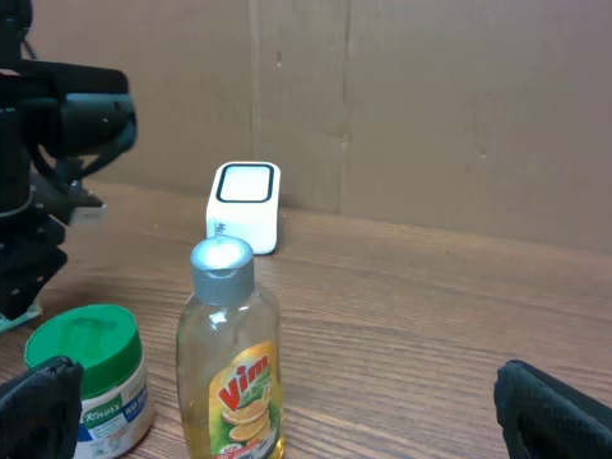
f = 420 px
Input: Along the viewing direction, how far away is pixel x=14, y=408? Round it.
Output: 0.07 metres
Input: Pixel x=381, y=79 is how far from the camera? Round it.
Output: 0.56 metres
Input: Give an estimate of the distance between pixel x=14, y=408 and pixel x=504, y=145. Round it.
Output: 0.58 metres
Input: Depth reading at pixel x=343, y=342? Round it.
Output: 0.39 metres
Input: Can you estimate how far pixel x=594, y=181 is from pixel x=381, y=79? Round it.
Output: 0.30 metres
